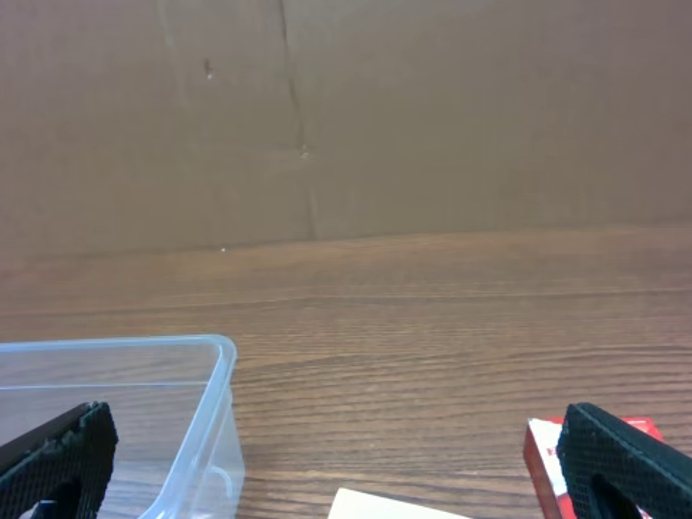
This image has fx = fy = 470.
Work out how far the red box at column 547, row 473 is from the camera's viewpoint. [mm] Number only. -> 260
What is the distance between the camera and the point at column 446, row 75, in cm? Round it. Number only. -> 54
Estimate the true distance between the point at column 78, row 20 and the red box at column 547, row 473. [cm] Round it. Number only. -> 64
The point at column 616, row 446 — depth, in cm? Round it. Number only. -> 8
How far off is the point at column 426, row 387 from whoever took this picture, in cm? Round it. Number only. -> 37
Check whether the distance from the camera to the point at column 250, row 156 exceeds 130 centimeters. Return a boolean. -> false
